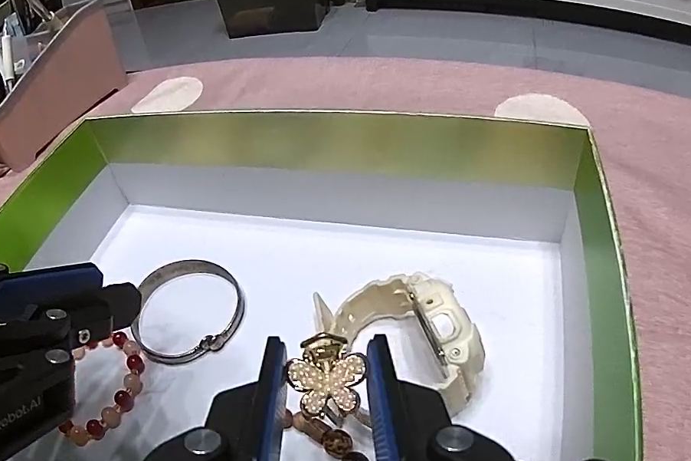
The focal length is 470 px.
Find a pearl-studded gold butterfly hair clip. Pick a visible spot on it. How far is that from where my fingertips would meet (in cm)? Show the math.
Where the fingertips would meet: at (333, 360), depth ≈ 12.9 cm
Pearl-studded gold butterfly hair clip: at (325, 374), depth ≈ 12.2 cm
Ahead = object depth - fingertip depth = 12.2 - 12.9 = -0.7 cm
Right of the fingertips ≈ -0.2 cm
Down from the fingertips ≈ 0.2 cm
Total distance = √(ahead² + right² + down²) = √((-0.7)² + (-0.2)² + 0.2²) = 0.8 cm
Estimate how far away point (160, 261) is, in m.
0.26
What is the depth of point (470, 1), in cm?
151.6
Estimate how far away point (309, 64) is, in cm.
40.5
